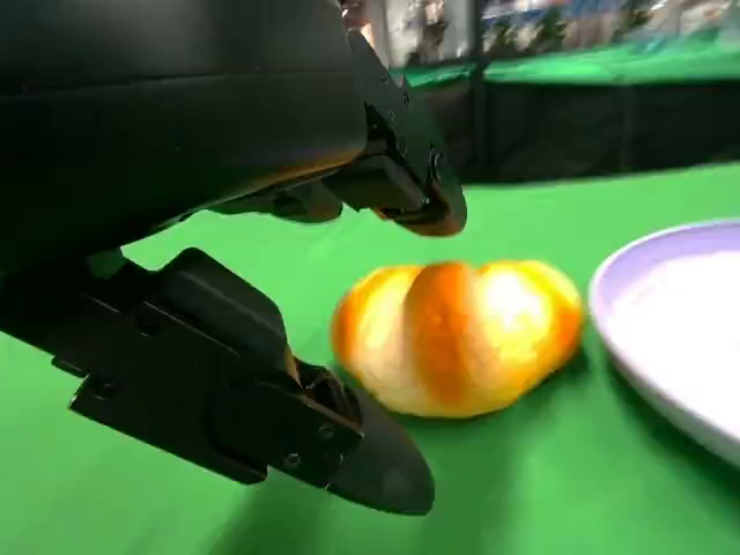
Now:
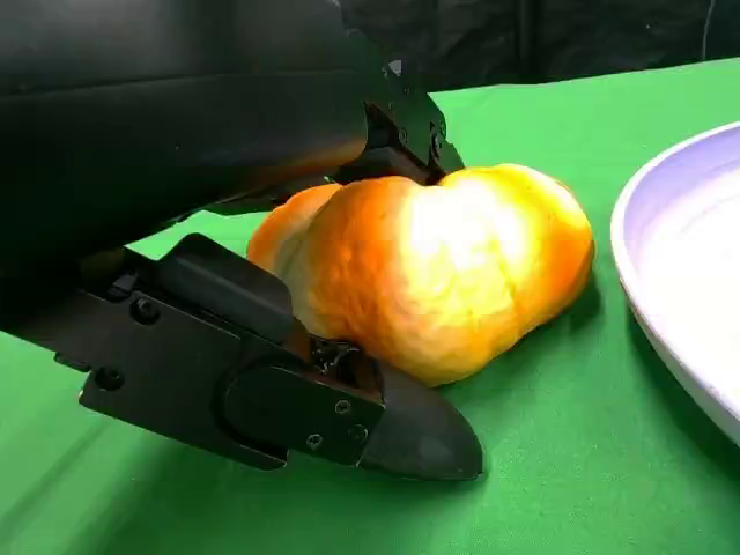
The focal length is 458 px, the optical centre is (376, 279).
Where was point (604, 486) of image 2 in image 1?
[615, 480]
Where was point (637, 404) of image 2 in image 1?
[626, 428]
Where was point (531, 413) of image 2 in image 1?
[556, 438]
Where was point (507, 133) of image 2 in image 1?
[485, 230]
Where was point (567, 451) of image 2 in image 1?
[586, 461]
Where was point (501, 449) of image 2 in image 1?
[541, 462]
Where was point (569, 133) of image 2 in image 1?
[536, 232]
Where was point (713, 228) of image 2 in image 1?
[657, 308]
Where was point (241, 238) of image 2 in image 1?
hidden
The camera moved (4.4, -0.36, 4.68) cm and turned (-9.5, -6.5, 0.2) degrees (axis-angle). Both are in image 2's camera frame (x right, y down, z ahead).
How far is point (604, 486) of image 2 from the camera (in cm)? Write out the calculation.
In image 1: (615, 480)
Lens distortion: small
Without the rotation = (615, 480) rotated by (9.5, 6.5, -0.2) degrees = (670, 404)
Parallax in y = 404 - 486 = -82 px
Pixels from centre = 404 - 279 = 125 px
Depth = (focal length * move down - pixels from centre * move ahead) / parallax = (458 * (-0.36) - 125 * 4.68) / (-82) = (-164.88 - 585) / (-82) = -749.88 / (-82) = 9.1 cm
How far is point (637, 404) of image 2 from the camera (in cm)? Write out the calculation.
In image 1: (626, 428)
Lens distortion: small
Without the rotation = (626, 428) rotated by (9.5, 6.5, -0.2) degrees = (687, 354)
Parallax in x = 687 - 637 = 50 px
Pixels from centre = 687 - 376 = 311 px
Depth = (focal length * move right - pixels from centre * move ahead) / parallax = (458 * 4.4 - 311 * 4.68) / 50 = (2015.2 - 1455.48) / 50 = 559.72 / 50 = 11.2 cm
